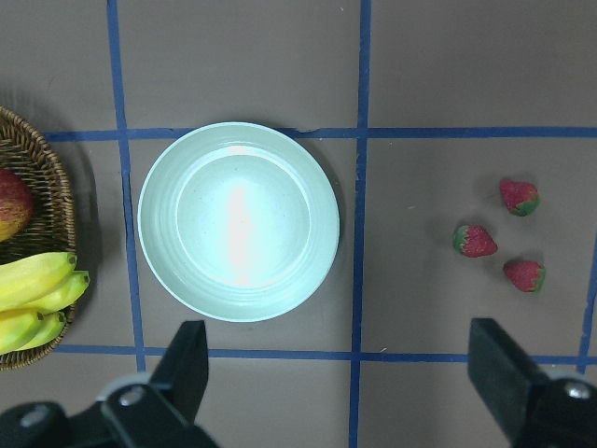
Question: What is the distance that the fingertips are from the strawberry located at (x=473, y=242)?
Answer: About 11.4 inches from the strawberry located at (x=473, y=242).

Question: What's the z-distance of the plate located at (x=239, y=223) from the camera?
Answer: The depth is 17.2 inches.

Question: Left or right: which way must the jaws travel to line up with the plate?
Answer: Left, that's it.

